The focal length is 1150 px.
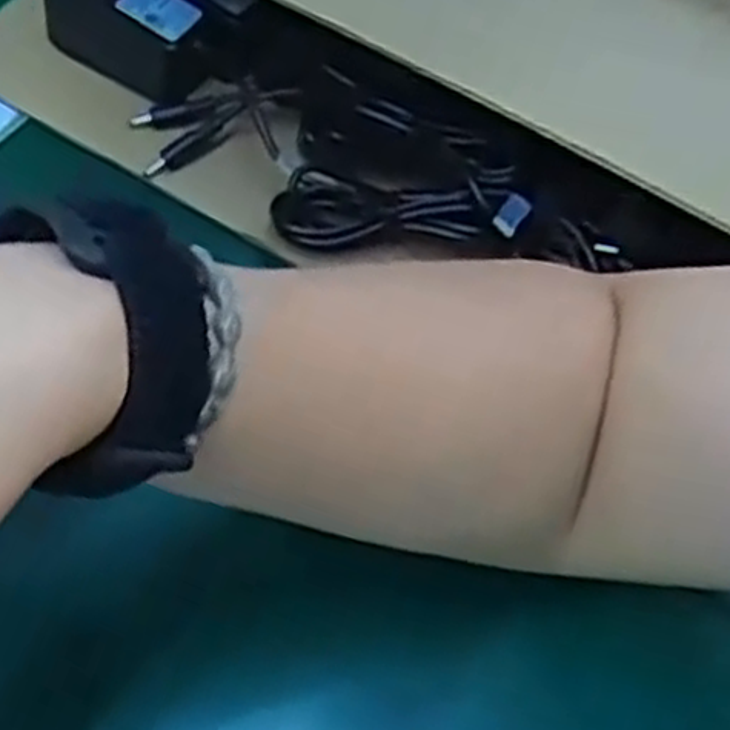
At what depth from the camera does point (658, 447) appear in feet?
1.016

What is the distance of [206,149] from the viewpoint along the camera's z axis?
0.454 meters

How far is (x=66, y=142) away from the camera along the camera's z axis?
1.480ft

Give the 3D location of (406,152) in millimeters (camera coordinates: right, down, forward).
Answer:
(14, -80, 440)

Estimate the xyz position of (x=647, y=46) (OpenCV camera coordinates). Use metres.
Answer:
(0.110, -0.128, 0.484)

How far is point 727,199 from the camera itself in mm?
576

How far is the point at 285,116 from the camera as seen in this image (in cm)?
45.8

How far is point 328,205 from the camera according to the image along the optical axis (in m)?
0.430

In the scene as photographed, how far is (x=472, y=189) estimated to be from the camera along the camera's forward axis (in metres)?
0.425

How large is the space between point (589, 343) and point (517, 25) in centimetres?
24.0

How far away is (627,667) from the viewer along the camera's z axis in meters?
0.359

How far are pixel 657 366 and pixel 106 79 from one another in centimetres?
27.3

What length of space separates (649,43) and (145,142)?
0.205 metres

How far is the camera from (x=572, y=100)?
1.741 ft

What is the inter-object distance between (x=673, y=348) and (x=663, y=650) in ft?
0.331

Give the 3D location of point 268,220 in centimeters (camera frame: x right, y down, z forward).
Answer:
(-3.7, -5.5, 43.2)

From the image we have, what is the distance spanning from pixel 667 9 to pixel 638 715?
0.855 ft

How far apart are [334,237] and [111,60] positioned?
0.410 feet
